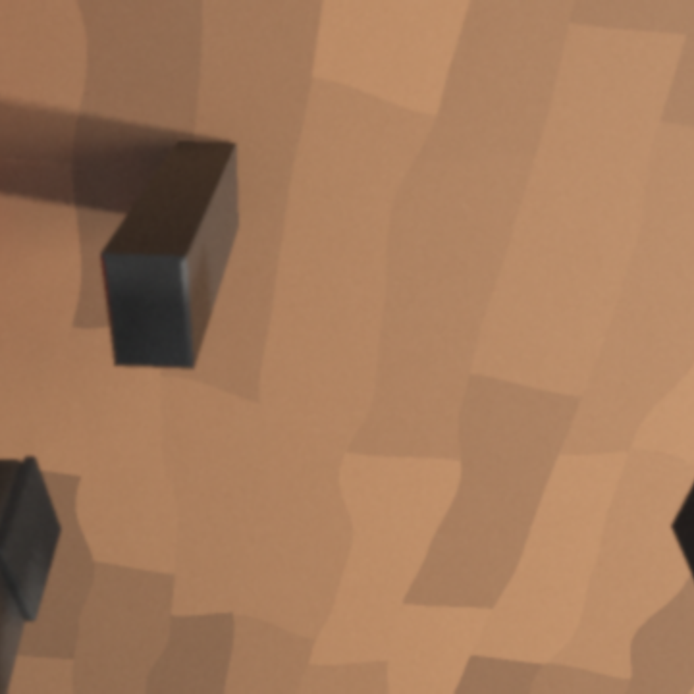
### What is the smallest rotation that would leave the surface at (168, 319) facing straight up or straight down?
0 deg

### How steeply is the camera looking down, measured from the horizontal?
60 deg

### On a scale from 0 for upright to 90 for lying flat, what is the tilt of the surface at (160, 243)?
0 deg

